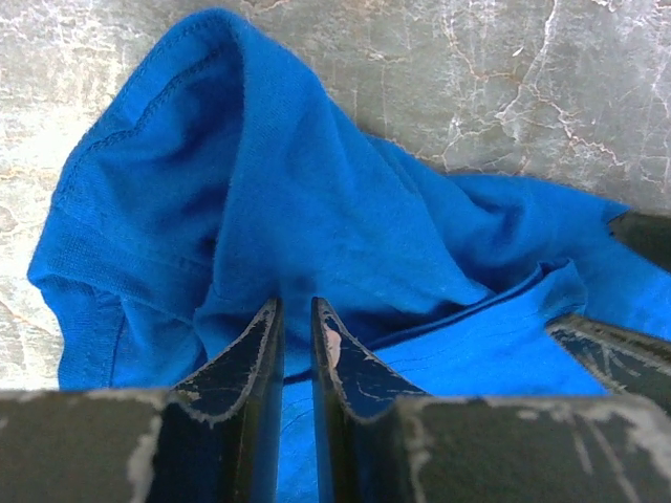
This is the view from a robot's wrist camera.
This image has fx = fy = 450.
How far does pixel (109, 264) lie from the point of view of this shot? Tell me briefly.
The estimated depth of pixel (109, 264) from the camera is 11.8 centimetres.

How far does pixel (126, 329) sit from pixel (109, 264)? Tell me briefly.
The direct distance between pixel (109, 264) and pixel (126, 329) works out to 2.5 centimetres.

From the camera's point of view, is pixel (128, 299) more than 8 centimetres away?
Yes

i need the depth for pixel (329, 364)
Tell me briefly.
From where the picture was taken, pixel (329, 364) is about 9.1 centimetres away.

